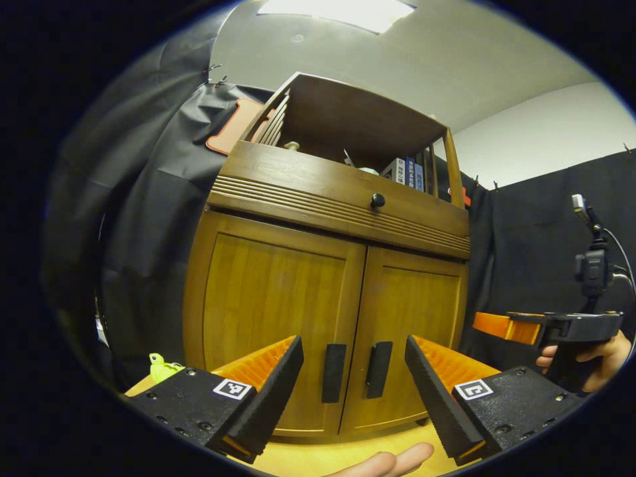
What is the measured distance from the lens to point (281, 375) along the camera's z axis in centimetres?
9.7

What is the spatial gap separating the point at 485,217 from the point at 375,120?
916 mm

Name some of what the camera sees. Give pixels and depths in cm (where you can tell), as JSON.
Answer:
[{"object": "wooden shoe cabinet", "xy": [330, 199], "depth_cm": 33.6}, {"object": "round knob", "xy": [377, 200], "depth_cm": 33.7}, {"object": "green toy frog", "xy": [161, 366]}]

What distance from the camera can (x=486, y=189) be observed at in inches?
41.57

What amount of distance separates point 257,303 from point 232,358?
106 millimetres

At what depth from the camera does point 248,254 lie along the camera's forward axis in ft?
0.949

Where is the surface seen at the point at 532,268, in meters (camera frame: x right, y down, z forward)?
(1.027, 0.167, 0.619)

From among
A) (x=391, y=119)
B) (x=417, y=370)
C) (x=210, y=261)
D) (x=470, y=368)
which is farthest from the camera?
(x=391, y=119)

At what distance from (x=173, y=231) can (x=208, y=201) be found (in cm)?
41.9

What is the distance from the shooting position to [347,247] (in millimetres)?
324

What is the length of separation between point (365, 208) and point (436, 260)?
0.606 ft

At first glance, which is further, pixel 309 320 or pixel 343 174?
pixel 343 174

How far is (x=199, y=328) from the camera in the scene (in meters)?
0.243

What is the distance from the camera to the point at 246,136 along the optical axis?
0.361 meters

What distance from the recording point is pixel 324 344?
0.280 meters

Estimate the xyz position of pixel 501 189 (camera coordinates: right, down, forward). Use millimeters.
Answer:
(1145, -372, 945)

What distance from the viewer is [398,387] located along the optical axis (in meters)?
0.286

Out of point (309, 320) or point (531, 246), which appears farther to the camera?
point (531, 246)
